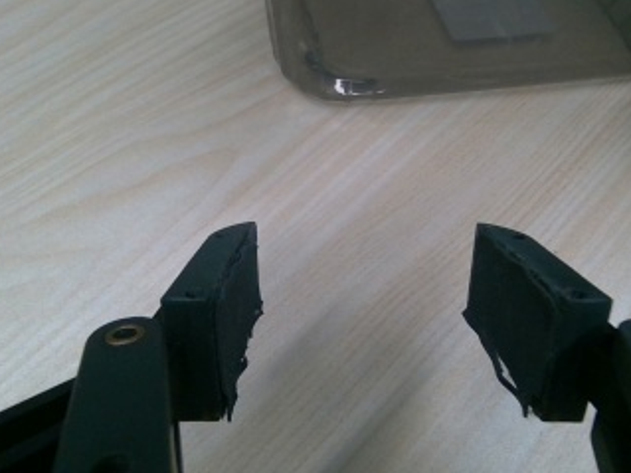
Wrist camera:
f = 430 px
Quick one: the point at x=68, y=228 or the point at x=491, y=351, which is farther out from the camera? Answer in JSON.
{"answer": "point at x=68, y=228"}
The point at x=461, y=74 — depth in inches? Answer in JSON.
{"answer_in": 7.2}
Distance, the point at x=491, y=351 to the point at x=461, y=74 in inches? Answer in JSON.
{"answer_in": 5.3}
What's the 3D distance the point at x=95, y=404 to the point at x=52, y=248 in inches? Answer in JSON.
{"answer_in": 4.2}
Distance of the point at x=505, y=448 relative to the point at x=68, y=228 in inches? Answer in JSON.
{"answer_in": 5.8}
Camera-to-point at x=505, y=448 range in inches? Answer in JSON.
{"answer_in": 4.4}
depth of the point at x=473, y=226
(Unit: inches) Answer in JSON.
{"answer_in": 5.8}
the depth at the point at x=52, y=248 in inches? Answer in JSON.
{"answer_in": 5.5}
